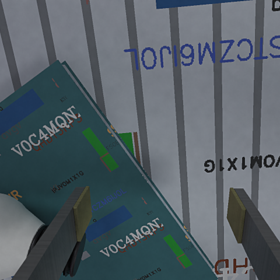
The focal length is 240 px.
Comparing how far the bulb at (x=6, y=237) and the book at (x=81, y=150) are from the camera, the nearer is the bulb.
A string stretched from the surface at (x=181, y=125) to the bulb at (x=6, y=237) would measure five inches.
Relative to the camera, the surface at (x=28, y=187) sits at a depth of seven inches.
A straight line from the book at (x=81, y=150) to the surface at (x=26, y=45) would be three inches long.
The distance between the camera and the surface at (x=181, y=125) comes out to six inches.
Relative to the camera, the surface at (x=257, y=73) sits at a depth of six inches.
